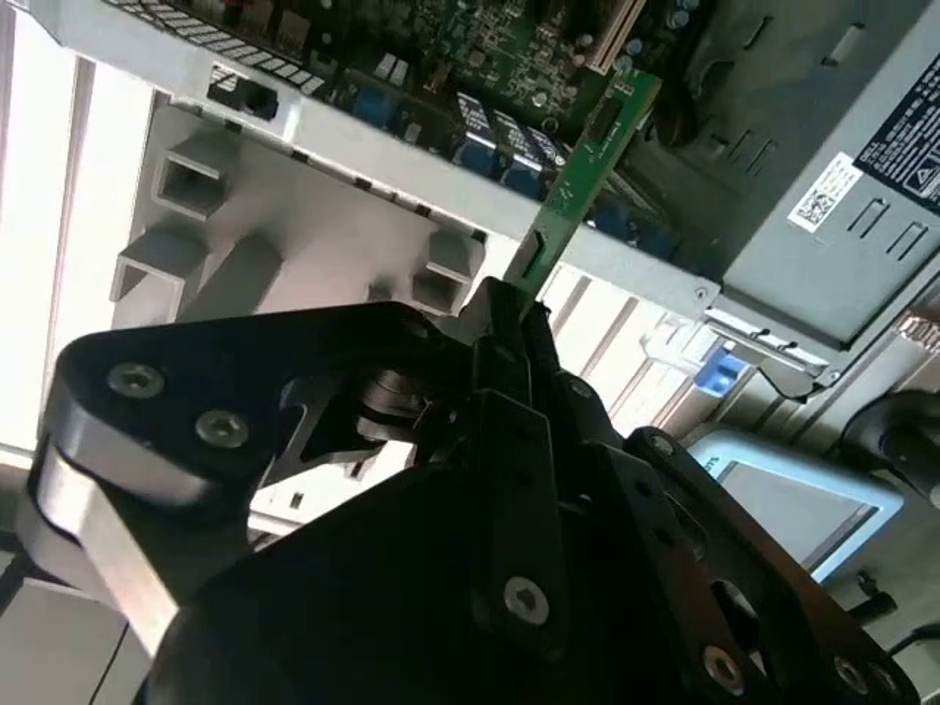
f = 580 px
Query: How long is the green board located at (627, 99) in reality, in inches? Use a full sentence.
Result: Lengthwise, the green board located at (627, 99) comes in at around 2.4 in.
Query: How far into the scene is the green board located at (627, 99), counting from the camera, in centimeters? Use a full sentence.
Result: The estimated depth of the green board located at (627, 99) from the camera is 14.4 cm.
